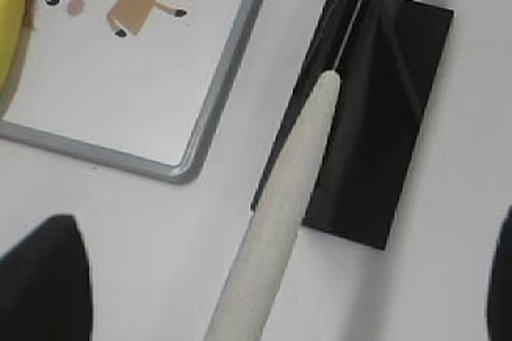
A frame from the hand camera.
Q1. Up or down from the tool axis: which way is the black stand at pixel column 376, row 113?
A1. In the end effector's frame, pointing straight at the black stand at pixel column 376, row 113 requires the gripper to move down.

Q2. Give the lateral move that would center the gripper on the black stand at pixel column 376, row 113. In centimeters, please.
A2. The side-to-side move that centers the gripper on the black stand at pixel column 376, row 113 is 5.2 cm to the right.

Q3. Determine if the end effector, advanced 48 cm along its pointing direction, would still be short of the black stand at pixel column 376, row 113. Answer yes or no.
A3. No.

